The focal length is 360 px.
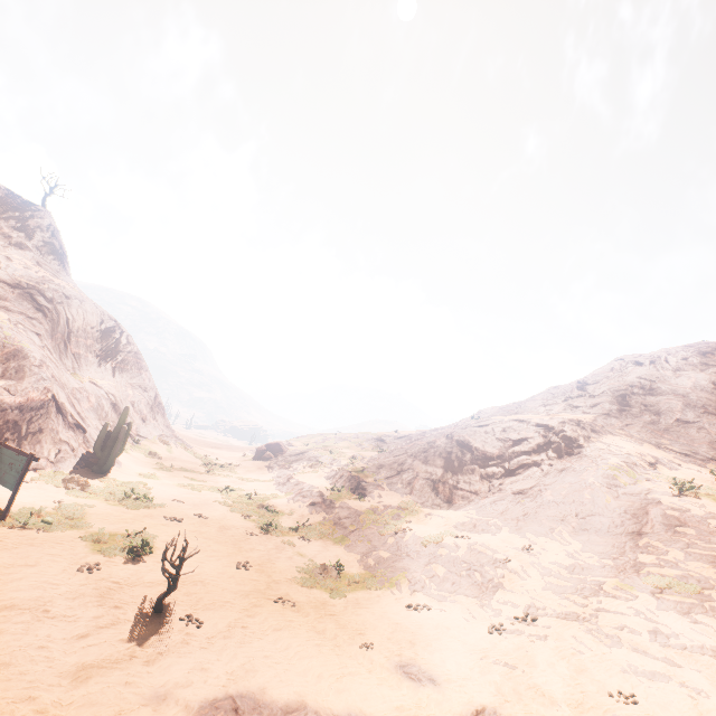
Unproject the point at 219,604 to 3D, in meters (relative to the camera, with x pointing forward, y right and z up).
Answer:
(10.20, -3.93, -7.03)

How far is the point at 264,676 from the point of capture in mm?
7535

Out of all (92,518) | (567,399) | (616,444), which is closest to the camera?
(92,518)

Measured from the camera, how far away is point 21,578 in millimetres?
9047

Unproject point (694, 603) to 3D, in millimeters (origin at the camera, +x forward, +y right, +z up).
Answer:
(9578, 8994, -6570)

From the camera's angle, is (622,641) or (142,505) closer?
(622,641)

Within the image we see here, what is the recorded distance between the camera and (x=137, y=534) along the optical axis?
13.3 m

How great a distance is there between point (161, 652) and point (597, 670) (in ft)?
30.9

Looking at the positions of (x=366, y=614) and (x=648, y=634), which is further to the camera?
(x=366, y=614)

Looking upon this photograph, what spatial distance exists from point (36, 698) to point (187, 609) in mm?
3871

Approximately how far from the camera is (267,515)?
70.3 feet

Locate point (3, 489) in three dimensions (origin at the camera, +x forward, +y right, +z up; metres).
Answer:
(14.62, -14.46, -5.37)

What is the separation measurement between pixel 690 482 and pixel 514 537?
29.5ft

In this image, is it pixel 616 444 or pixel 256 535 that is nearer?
pixel 256 535

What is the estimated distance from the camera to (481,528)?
57.5 ft

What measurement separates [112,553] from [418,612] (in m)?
9.95

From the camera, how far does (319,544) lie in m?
17.9

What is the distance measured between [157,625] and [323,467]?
2715cm

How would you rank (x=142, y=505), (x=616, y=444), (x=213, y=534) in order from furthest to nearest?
(x=616, y=444), (x=142, y=505), (x=213, y=534)

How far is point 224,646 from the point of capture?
8.35 m

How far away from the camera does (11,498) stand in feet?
39.5

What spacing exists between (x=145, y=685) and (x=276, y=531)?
12.3 m

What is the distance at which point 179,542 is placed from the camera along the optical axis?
14.0 m
